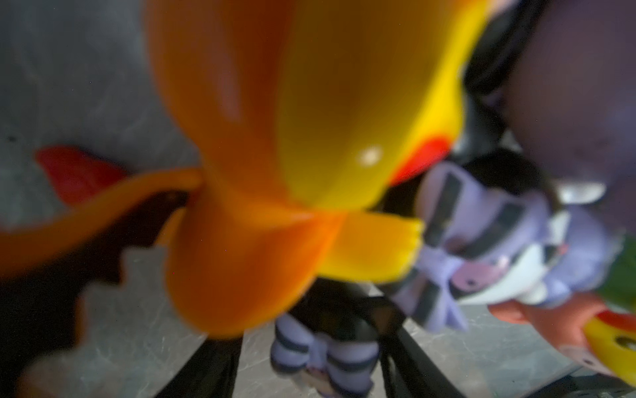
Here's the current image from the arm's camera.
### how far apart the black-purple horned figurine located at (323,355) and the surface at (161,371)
about 13.4 cm

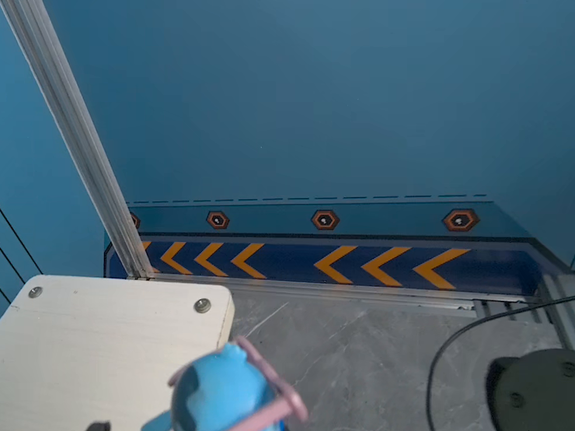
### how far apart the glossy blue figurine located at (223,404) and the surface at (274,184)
about 61.7 cm

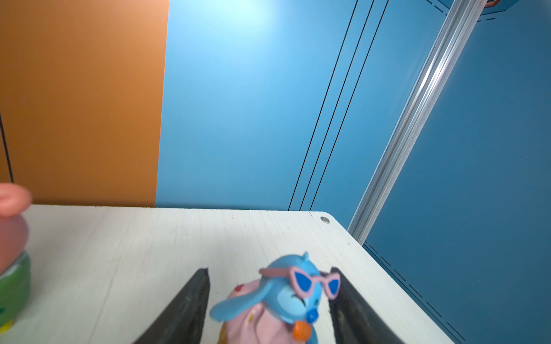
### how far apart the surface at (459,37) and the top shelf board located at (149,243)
about 68.6 cm

